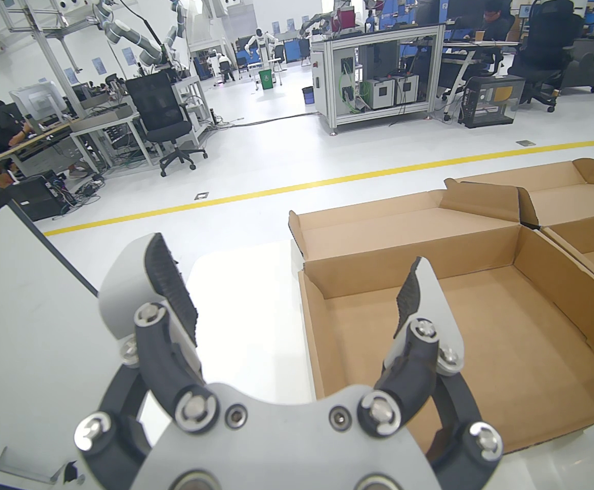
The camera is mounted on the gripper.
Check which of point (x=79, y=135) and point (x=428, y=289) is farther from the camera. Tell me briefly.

Probably point (x=79, y=135).

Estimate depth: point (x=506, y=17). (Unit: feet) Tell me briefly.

Point (x=506, y=17) sits about 9 feet away.

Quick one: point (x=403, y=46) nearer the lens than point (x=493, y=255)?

No

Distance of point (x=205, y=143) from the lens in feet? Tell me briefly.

Depth: 12 feet.

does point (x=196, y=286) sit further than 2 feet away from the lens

No

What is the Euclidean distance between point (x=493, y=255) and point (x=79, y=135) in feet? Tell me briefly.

Just about 15 feet.

